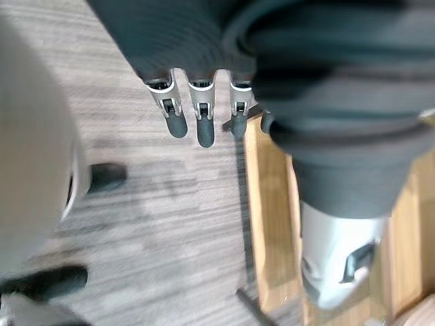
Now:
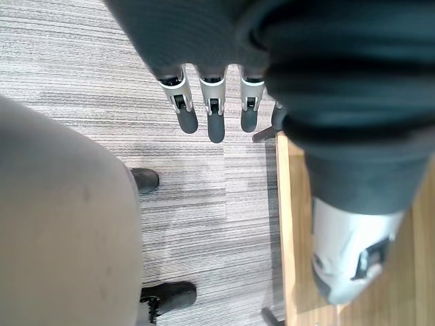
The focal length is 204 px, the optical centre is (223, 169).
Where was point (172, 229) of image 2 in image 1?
[143, 222]
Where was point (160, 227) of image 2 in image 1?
[130, 221]
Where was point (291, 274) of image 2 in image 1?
[261, 254]
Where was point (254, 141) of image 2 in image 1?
[223, 130]
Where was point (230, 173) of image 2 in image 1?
[201, 163]
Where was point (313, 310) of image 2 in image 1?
[283, 284]
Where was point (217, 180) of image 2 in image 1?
[188, 171]
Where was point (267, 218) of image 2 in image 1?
[238, 204]
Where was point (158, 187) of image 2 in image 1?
[126, 180]
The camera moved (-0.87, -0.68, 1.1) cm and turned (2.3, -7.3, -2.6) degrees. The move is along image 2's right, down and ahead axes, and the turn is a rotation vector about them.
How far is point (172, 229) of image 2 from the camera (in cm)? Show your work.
Match in image 1: (143, 222)
Lens distortion: small
Without the rotation = (143, 222) rotated by (-2.3, 7.3, 2.6) degrees = (169, 225)
Shift in y = 225 - 229 = -4 px, too small to triangulate
Estimated depth ≈ 53.8 cm
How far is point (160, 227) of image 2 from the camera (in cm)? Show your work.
Match in image 1: (130, 221)
Lens distortion: small
Without the rotation = (130, 221) rotated by (-2.3, 7.3, 2.6) degrees = (157, 224)
Shift in x = 157 - 160 = -3 px, too small to triangulate
Estimated depth ≈ 52.8 cm
